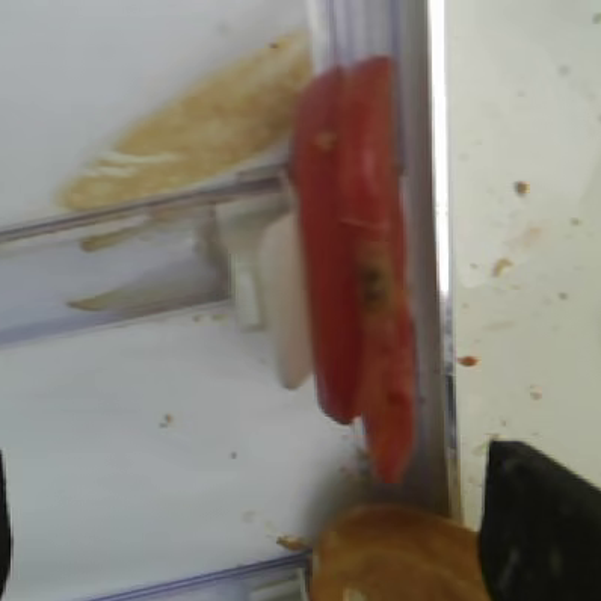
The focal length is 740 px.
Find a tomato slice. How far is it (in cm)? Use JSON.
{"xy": [328, 255], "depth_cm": 15.7}
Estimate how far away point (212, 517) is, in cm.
24.9
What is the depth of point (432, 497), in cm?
24.7
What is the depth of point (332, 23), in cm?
18.7
